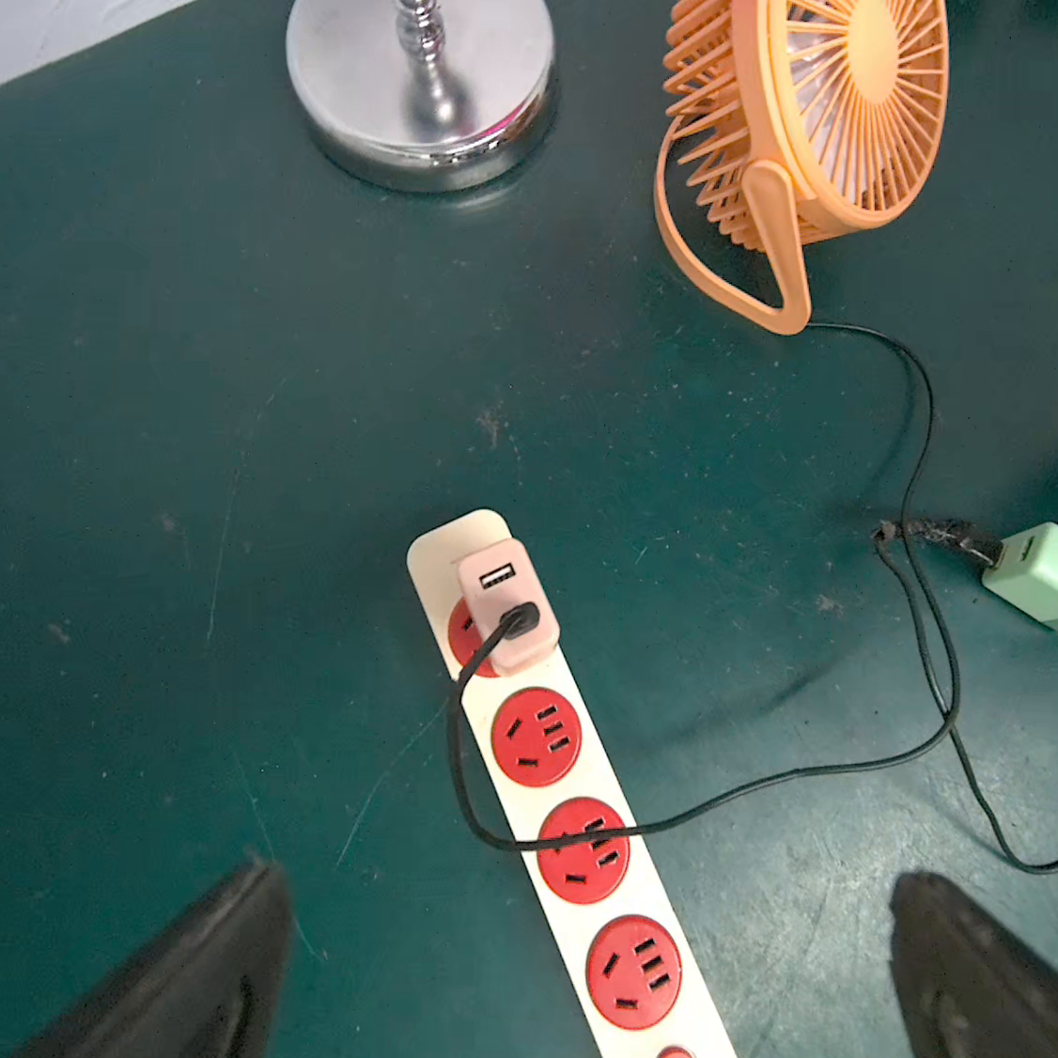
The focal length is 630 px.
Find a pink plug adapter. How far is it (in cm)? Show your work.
Pixel: (497, 577)
Edges: (474, 622), (544, 591)
Size in pixels = √((544 - 474)² + (622 - 591)²) = 77 px
True size ≈ 2.6 cm
Depth = focal length · true size / size in pixels = 630 · 2.6 / 77 = 21.3 cm
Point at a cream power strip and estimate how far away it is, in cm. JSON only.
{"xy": [629, 956], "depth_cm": 23.6}
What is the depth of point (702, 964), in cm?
26.4
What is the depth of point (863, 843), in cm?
27.9
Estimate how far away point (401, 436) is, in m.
0.307
